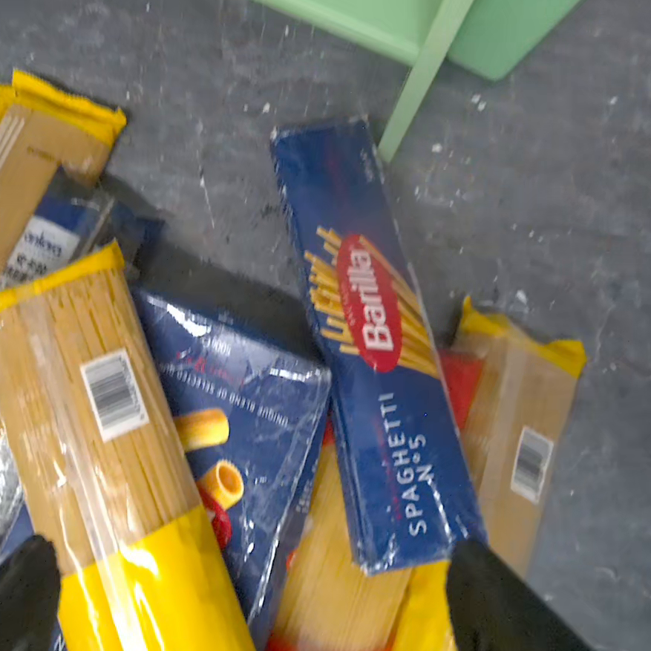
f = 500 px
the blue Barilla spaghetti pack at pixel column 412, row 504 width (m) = 0.065
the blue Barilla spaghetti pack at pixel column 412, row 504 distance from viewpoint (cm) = 26.5
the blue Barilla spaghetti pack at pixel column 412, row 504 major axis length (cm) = 26.2
